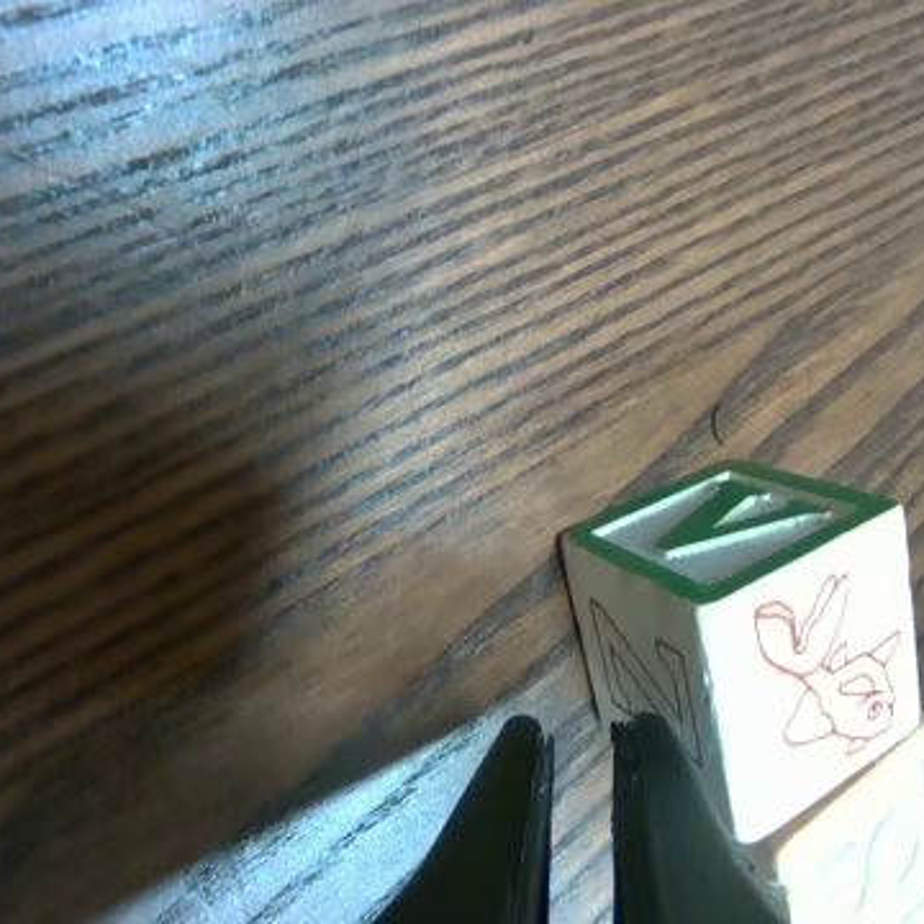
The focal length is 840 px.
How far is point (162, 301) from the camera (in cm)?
8.0
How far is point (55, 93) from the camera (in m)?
0.073
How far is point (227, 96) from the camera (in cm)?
7.9
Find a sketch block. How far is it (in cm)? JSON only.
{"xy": [735, 573], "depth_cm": 8.9}
